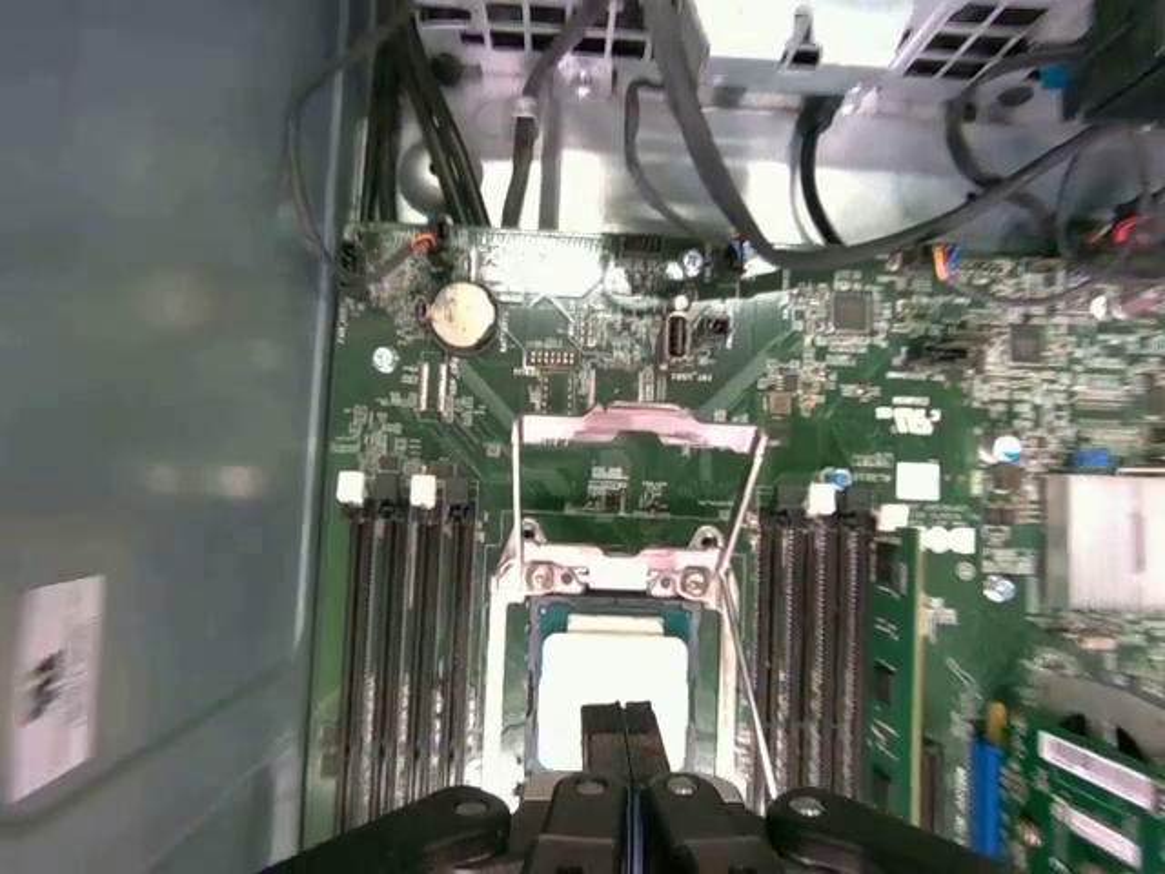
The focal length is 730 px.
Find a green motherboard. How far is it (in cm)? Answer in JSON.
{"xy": [621, 454], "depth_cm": 22.4}
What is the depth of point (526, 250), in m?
0.228
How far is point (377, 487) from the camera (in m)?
0.204
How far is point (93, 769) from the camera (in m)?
0.117
